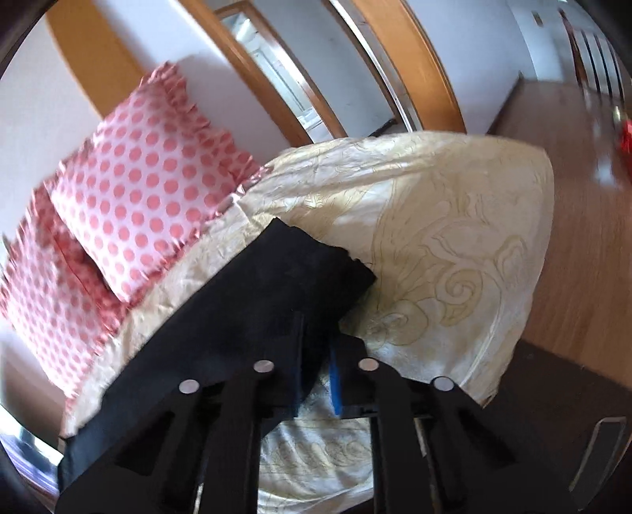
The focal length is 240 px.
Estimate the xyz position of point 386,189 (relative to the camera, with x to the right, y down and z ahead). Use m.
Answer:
(0.056, -0.055, 0.185)

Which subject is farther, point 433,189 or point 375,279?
point 433,189

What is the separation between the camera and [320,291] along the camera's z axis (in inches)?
5.43

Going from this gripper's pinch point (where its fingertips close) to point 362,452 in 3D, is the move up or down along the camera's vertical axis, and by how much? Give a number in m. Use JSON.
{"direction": "down", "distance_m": 0.043}

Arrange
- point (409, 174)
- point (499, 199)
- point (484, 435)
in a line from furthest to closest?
point (409, 174), point (499, 199), point (484, 435)

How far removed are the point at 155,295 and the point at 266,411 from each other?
1.282 ft

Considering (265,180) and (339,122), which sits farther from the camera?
(339,122)

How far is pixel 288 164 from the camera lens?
1.252 ft

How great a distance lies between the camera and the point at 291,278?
161mm

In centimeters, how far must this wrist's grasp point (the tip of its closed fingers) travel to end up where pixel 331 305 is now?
1.3

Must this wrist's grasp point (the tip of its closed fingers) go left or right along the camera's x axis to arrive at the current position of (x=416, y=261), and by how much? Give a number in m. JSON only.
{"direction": "right", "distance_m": 0.053}

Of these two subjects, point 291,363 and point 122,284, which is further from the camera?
point 122,284

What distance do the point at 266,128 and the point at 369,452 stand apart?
0.69 m

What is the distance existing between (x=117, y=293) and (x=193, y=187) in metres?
0.29

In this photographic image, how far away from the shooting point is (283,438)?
95 millimetres

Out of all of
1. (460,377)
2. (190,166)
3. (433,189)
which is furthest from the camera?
(190,166)

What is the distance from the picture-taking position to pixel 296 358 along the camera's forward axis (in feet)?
0.27

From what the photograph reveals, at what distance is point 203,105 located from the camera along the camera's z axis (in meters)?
0.46

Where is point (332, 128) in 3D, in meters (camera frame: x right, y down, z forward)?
(0.158, -1.227, 2.094)

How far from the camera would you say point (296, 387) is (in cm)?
7.0

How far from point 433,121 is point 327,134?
130.9 centimetres

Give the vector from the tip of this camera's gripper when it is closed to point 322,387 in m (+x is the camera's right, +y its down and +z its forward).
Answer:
(0.002, 0.026, -0.024)

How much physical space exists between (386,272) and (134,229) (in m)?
0.44

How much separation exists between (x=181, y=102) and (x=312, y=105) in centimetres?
192.2

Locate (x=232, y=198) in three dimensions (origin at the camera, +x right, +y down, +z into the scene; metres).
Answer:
(-0.154, -0.109, 0.422)

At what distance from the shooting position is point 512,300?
7.9 centimetres

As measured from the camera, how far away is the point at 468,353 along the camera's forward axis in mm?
79
